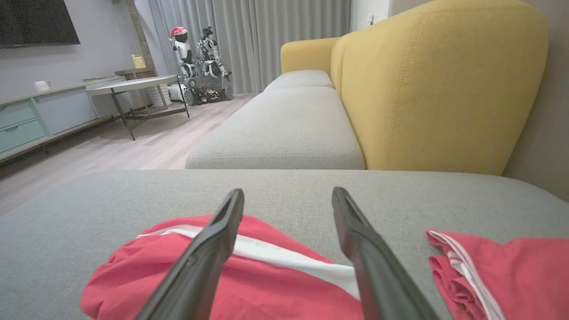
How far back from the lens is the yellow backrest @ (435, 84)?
0.43 m.
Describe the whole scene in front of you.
Two dark gripper fingers reach over a grey cushioned surface where red fabric with white stripes is lying, one piece between the fingers and another off to the right. Behind it is a long grey seat with a yellow backrest. Farther back are a table, a low cabinet, a dark screen on the wall, grey curtains and what look like robots, one with something red on its head.
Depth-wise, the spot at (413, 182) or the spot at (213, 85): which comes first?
The spot at (413, 182).
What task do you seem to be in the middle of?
Handling or folding red cloth items
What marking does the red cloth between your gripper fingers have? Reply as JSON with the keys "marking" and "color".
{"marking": "stripe", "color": "white"}
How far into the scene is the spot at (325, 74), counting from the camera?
2.26 m.
